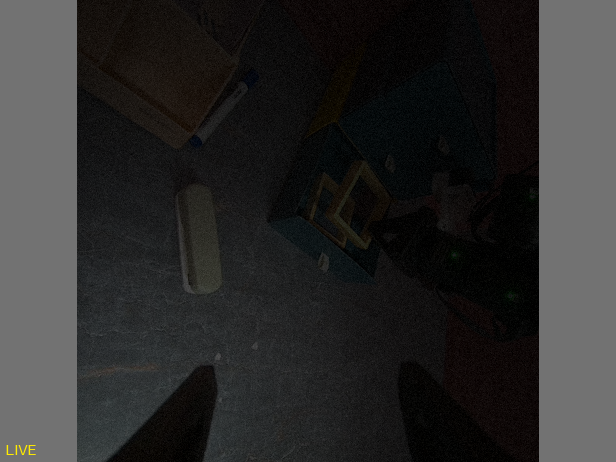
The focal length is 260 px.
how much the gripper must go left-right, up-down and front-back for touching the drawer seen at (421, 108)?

right 13.9 cm, up 6.8 cm, forward 28.2 cm

